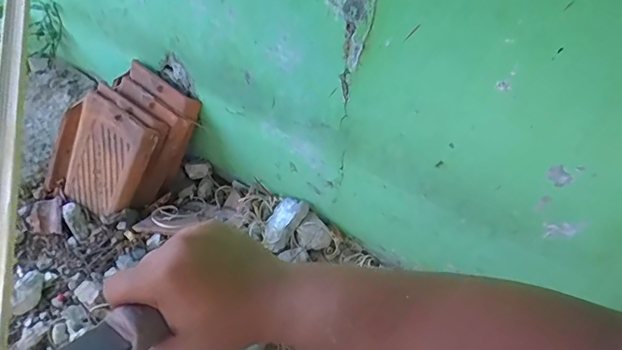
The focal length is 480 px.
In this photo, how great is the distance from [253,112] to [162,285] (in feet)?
1.939

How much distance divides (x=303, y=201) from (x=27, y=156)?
639 mm

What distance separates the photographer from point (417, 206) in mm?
768

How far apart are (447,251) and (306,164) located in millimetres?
289

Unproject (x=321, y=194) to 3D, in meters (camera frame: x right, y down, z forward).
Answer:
(0.020, 0.036, 0.905)

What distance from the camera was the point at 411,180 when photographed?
29.33 inches

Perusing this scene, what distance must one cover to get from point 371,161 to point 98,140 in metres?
0.564

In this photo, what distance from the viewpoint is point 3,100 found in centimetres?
34.7

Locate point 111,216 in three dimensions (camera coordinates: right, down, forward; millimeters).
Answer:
(-412, 85, 992)

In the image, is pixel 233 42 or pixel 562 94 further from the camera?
pixel 233 42

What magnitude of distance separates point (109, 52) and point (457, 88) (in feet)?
2.569

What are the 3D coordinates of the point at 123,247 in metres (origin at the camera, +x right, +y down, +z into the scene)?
(-0.376, 0.146, 0.960)

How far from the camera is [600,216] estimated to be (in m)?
0.601

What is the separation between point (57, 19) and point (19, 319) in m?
0.650

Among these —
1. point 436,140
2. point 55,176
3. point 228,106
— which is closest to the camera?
point 436,140

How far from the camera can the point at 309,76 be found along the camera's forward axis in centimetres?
72.7

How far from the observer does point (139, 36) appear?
934mm

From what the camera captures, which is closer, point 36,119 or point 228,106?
point 228,106

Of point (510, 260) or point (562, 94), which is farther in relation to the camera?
point (510, 260)

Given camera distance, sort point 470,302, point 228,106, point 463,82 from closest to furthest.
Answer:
1. point 470,302
2. point 463,82
3. point 228,106

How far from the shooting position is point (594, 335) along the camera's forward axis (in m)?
0.299

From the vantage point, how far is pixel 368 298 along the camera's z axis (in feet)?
1.012

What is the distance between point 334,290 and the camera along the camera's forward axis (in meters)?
0.315
